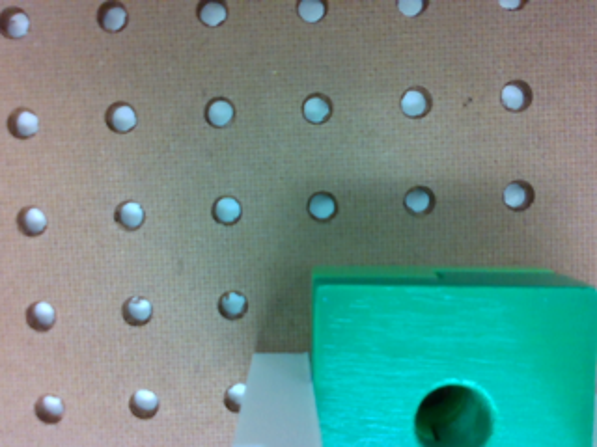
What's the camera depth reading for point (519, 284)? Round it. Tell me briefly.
Maybe 0.12 m.
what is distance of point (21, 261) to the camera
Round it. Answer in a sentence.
It's about 0.15 m away.
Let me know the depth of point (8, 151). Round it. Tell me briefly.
Around 0.14 m.
